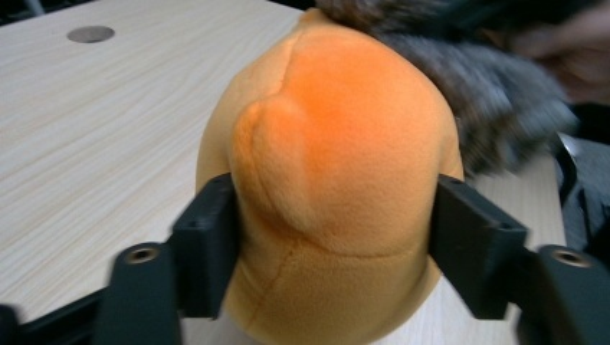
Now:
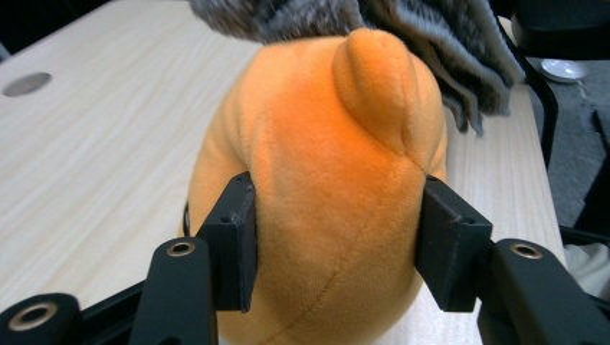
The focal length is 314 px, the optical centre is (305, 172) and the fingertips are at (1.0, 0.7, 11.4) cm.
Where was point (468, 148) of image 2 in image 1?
[496, 186]
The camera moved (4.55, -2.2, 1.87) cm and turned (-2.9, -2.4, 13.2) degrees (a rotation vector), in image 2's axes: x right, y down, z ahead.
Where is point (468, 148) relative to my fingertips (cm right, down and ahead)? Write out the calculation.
In image 1: (496, 186)
Lens distortion: small
Corrected for the turn = (496, 186) rotated by (2.9, 2.4, -13.2) degrees = (511, 124)
Parallax in x = 511 - 468 = 43 px
Pixels from centre = 511 - 305 = 206 px
Depth = (focal length × move right - pixels from centre × move ahead) / parallax = (314 × 4.55 - 206 × 1.87) / 43 = (1428.7 - 385.22) / 43 = 1043.48 / 43 = 24.3 cm
Right of the camera = (x - centre x) × depth / focal length = (468 - 305) × 24.3 / 314 = 12.6 cm
Down from the camera = (y - centre y) × depth / focal length = (148 - 172) × 24.3 / 314 = -1.9 cm
From the fingertips = (right, down, depth) - fingertips = (12.6, -1.9, 24.3) - (1.0, 0.7, 11.4) = (11.6, -2.6, 12.9) cm
Would the fingertips close on that exact spot? no
